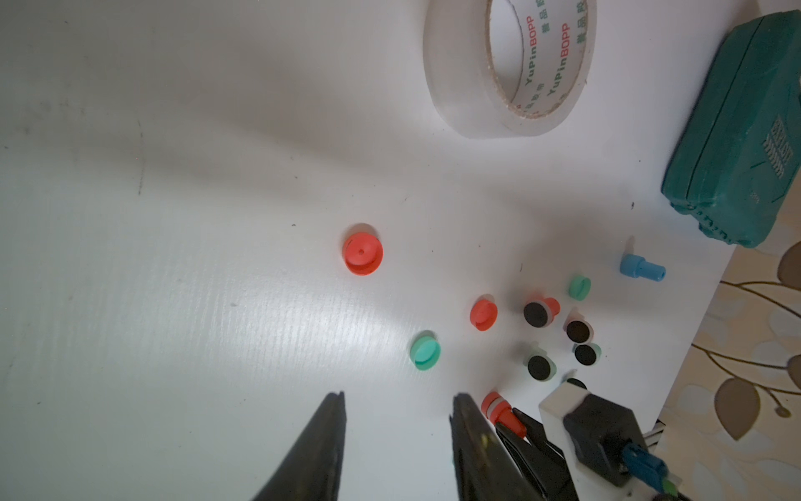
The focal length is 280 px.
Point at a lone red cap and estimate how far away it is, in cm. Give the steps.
Position in the image: (363, 254)
Edge pixels: (356, 232), (369, 273)
Size in pixels = √((369 − 356)² + (273 − 232)²) = 43 px
Actual size ≈ 2.8 cm
Distance from the camera = focal length × actual size / size in pixels = 280 × 2.8 / 43 = 18.2 cm
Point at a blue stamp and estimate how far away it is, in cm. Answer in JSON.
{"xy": [641, 266], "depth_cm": 33.4}
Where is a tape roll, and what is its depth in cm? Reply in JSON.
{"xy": [506, 65], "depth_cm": 20.1}
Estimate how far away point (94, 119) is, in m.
0.118
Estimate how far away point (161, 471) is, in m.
0.166
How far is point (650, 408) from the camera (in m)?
0.546
